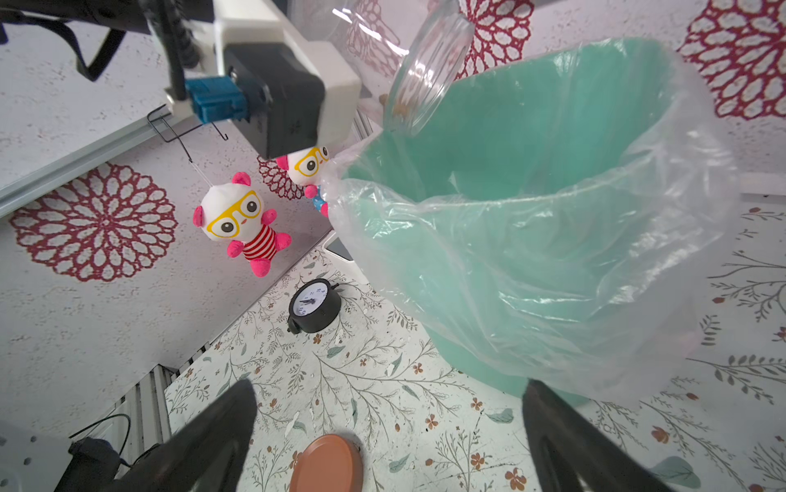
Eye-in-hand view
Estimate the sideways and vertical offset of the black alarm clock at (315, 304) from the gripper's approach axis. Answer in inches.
left: 5.4 in, down: 9.0 in
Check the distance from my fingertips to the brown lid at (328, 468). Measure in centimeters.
29.3 cm
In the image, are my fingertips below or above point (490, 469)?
above
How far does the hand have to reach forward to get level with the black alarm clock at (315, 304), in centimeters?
33.2 cm
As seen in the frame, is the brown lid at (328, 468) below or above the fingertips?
below
